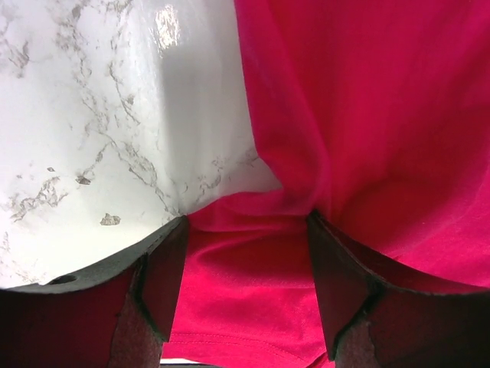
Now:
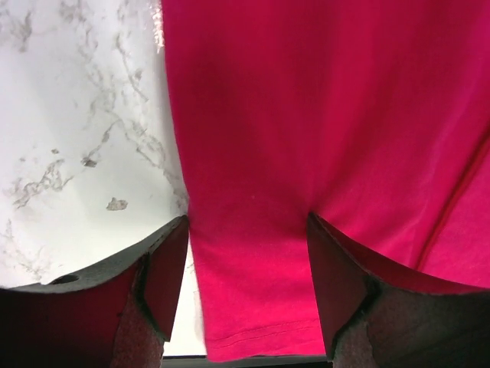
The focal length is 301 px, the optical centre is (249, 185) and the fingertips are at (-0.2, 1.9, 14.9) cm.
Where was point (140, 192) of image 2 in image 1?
[132, 209]
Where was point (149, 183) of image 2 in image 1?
[141, 201]
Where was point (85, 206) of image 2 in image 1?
[79, 221]
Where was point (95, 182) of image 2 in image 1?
[89, 199]
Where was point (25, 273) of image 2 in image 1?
[21, 282]
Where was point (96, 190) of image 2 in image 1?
[90, 206]
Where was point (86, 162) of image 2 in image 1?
[80, 180]
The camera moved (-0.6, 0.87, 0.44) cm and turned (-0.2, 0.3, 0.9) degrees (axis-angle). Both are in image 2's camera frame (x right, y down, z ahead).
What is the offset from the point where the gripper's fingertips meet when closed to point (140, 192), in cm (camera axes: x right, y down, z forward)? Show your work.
Match in image 1: (132, 209)
Lens distortion: small
With the camera's turn undone = (132, 209) rotated by (0.2, -0.3, -0.9) degrees = (131, 210)
Parallax in y = 210 - 192 = 18 px
Pixels from centre = 210 - 185 = 25 px
Depth = (focal length * move down - pixels from centre * move ahead) / parallax = (301 * 0.87 - 25 * 0.44) / 18 = (261.87 - 11) / 18 = 250.87 / 18 = 13.9 cm
Right of the camera = (x - centre x) * depth / focal length = (140 - 249) * 13.9 / 301 = -5.0 cm
Down from the camera = (y - centre y) * depth / focal length = (192 - 185) * 13.9 / 301 = 0.3 cm
Offset = (right, down, depth) - fingertips = (-5.0, 0.3, 13.9) - (-0.2, 1.9, 14.9) = (-4.8, -1.6, -1.0) cm
If I closed now, would that point be between the fingertips? maybe
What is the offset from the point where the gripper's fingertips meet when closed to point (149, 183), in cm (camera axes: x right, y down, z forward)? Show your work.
Match in image 1: (141, 201)
Lens distortion: small
With the camera's turn undone = (141, 201) rotated by (0.2, -0.3, -0.9) degrees = (139, 202)
Parallax in y = 202 - 183 = 19 px
Pixels from centre = 202 - 185 = 17 px
Depth = (focal length * move down - pixels from centre * move ahead) / parallax = (301 * 0.87 - 17 * 0.44) / 19 = (261.87 - 7.48) / 19 = 254.39 / 19 = 13.4 cm
Right of the camera = (x - centre x) * depth / focal length = (149 - 249) * 13.4 / 301 = -4.5 cm
Down from the camera = (y - centre y) * depth / focal length = (183 - 185) * 13.4 / 301 = -0.1 cm
Offset = (right, down, depth) - fingertips = (-4.5, -0.1, 13.4) - (-0.2, 1.9, 14.9) = (-4.3, -2.0, -1.5) cm
If I closed now, would that point be between the fingertips? no
